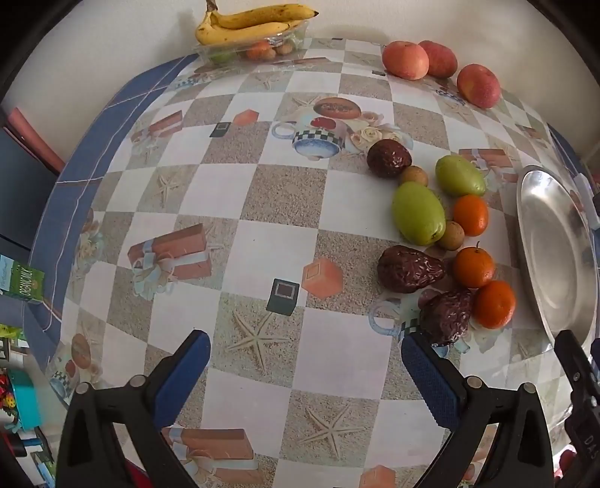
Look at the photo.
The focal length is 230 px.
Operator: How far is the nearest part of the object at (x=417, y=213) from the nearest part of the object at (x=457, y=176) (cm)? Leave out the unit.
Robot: 3.5
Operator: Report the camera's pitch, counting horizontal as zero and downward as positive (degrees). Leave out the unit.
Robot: 70
